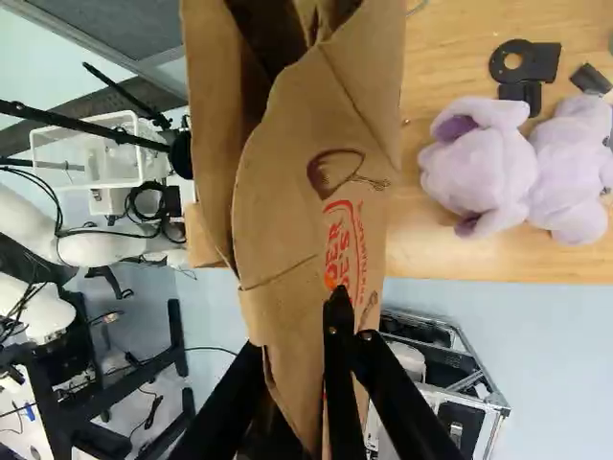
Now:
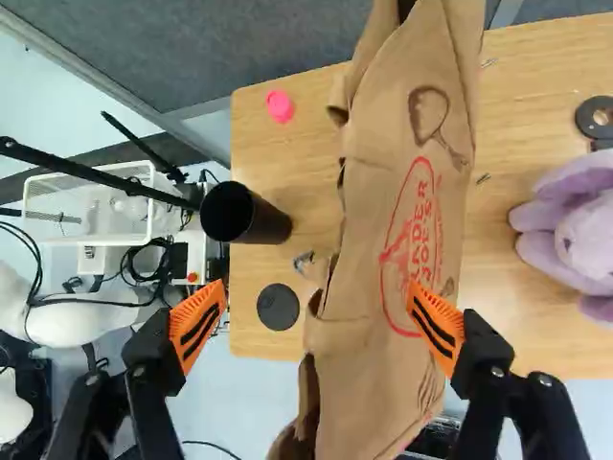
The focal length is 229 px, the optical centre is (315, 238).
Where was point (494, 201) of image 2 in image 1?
[410, 143]
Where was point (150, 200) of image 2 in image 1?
[137, 148]
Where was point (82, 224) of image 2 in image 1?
[86, 171]
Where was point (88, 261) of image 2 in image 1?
[97, 203]
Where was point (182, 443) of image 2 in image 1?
[200, 350]
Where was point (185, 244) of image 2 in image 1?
[176, 187]
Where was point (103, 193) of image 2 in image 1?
[98, 142]
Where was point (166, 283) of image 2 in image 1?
[166, 221]
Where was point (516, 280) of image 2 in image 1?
[420, 207]
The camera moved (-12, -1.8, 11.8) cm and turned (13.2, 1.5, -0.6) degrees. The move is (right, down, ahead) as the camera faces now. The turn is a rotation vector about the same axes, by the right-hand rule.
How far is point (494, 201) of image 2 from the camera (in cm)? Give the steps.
Same point in image 1: (410, 143)
Lens distortion: small
Corrected for the turn = (410, 143) rotated by (-13.2, -1.5, 0.6) degrees = (398, 202)
Shift in x = 398 - 494 = -96 px
Pixels from centre = 398 - 315 = 83 px
Depth = (focal length × move right - pixels from centre × move ahead) / shift = (229 × (-12) - 83 × 11.8) / (-96) = (-2748 - 979.4) / (-96) = -3727.4 / (-96) = 38.8 cm
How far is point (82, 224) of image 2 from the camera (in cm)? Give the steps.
Same point in image 1: (86, 171)
Lens distortion: small
Corrected for the turn = (86, 171) rotated by (-13.2, -1.5, 0.6) degrees = (84, 222)
Shift in x = 84 - 82 = 2 px, too small to triangulate
Depth by eye ≈ 79.5 cm
